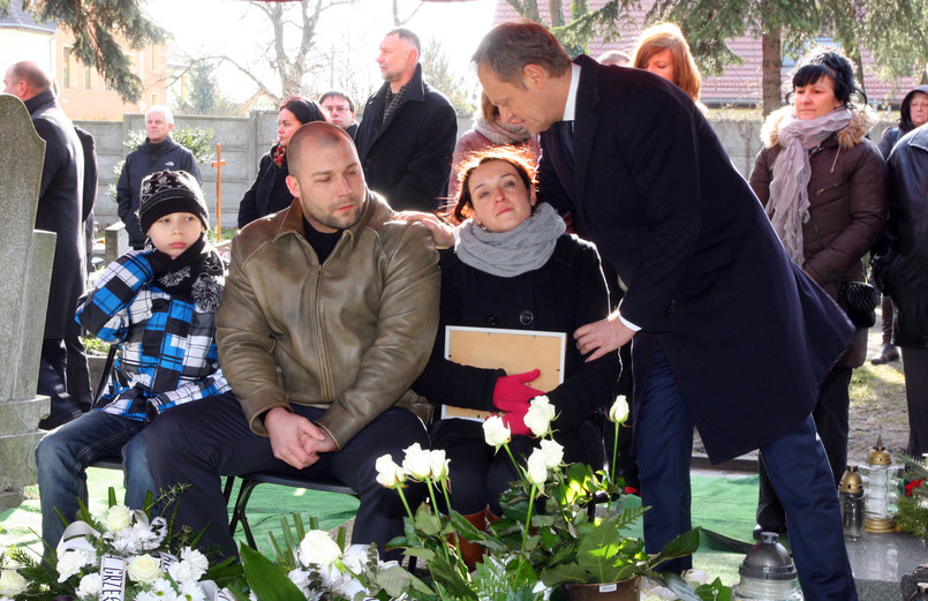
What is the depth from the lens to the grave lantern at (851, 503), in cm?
419.1
